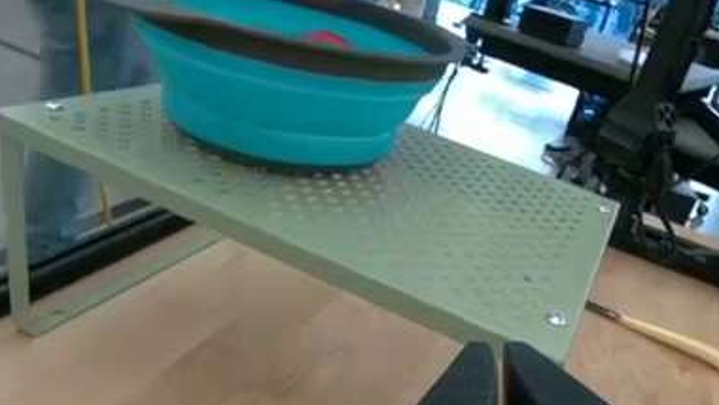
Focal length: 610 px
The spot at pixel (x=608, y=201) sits 41.6 centimeters from the camera.
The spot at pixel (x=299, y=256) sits 28.3 centimeters from the camera.
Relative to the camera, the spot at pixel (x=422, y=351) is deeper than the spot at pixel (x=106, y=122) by 10.3 centimeters.
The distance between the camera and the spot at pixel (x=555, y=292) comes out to 28.5 centimeters.
